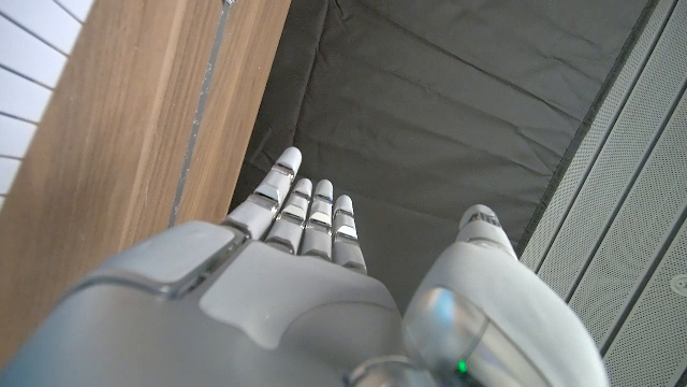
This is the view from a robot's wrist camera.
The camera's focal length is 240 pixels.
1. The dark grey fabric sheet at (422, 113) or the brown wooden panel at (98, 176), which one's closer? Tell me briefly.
The brown wooden panel, by the look of it.
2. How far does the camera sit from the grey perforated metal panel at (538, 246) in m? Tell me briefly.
Close to 1.333 m.
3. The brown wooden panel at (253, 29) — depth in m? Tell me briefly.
Around 0.385 m.
